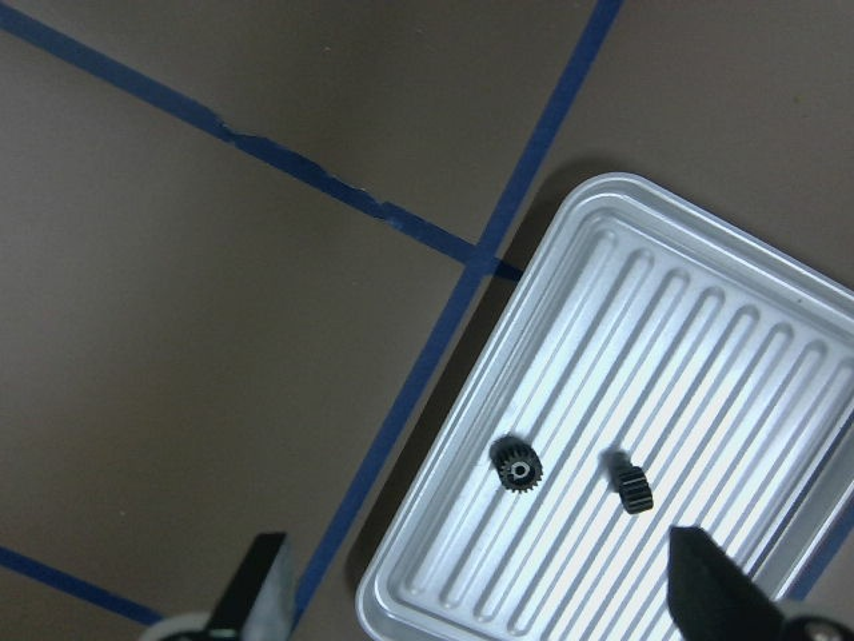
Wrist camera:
Operator: What horizontal direction in the frame should the ribbed metal tray at x=659, y=337 be shifted so that it lines up with the gripper?
Robot: left
Operator: From the small black bearing gear at x=517, y=464, in which camera directions and by how much does the ribbed metal tray at x=659, y=337 lie? Left/right, up/down, forward/back please.
Robot: right 6.8 centimetres / up 6.1 centimetres / back 0.0 centimetres
